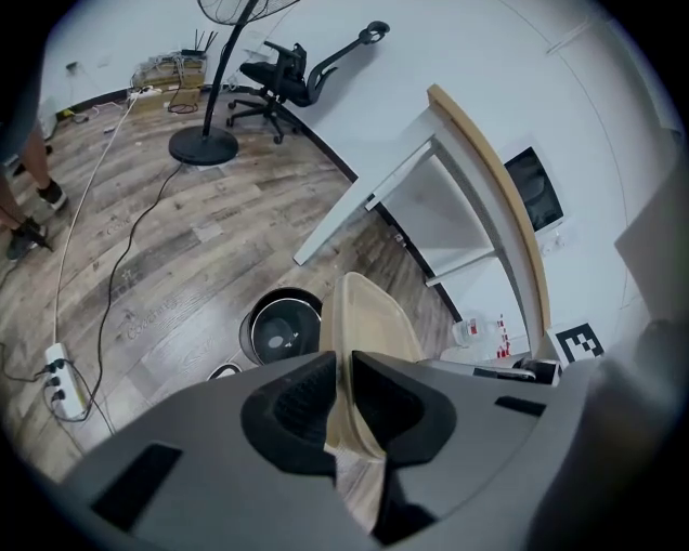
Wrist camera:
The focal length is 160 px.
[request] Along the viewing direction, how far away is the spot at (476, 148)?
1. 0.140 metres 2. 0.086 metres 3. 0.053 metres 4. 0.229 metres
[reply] 4
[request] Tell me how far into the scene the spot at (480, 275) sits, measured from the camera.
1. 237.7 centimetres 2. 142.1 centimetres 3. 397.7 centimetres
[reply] 2
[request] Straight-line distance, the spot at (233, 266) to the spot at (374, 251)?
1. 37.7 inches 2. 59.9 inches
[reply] 1
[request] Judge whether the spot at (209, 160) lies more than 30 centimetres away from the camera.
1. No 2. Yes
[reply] 2
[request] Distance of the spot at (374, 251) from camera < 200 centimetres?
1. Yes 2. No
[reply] 1
